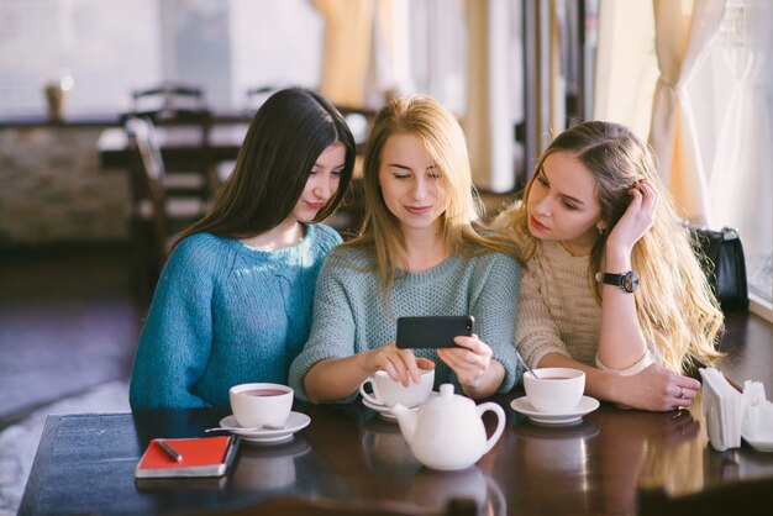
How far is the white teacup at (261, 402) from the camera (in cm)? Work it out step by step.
Edge pixels: (229, 402), (293, 402)
Physical size ≈ 10.3 cm
Size in pixels = 293 - 229 = 64 px
Focal length ≈ 1780 px
Depth = focal length × physical size / size in pixels = 1780 × 10.3 / 64 = 286.5 cm
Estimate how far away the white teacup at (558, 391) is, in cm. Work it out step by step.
Edge pixels: (523, 386), (585, 386)
Physical size ≈ 10.2 cm
Size in pixels = 585 - 523 = 62 px
Depth = focal length × physical size / size in pixels = 1780 × 10.2 / 62 = 292.8 cm
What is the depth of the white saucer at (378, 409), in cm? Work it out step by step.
Edge pixels: (362, 399), (396, 421)
Physical size ≈ 6.7 cm
Size in pixels = √((396 - 362)² + (421 - 399)²) = 40 px
Depth = focal length × physical size / size in pixels = 1780 × 6.7 / 40 = 298.1 cm
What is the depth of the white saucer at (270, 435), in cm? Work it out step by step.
Edge pixels: (219, 427), (311, 421)
Physical size ≈ 14.9 cm
Size in pixels = √((311 - 219)² + (427 - 421)²) = 92 px
Depth = focal length × physical size / size in pixels = 1780 × 14.9 / 92 = 288.3 cm
